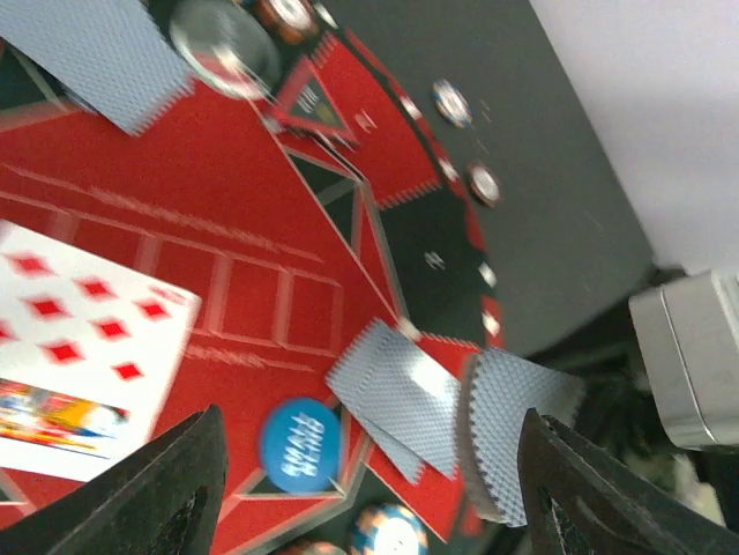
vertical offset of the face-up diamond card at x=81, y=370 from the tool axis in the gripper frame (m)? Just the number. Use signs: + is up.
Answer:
-0.046
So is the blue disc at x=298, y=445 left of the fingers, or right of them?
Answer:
left
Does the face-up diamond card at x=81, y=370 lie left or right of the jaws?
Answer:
left
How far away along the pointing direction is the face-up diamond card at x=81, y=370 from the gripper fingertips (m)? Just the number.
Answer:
0.083
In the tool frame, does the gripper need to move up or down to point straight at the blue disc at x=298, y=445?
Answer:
down
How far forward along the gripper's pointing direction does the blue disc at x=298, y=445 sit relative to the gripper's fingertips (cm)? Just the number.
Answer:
10.6
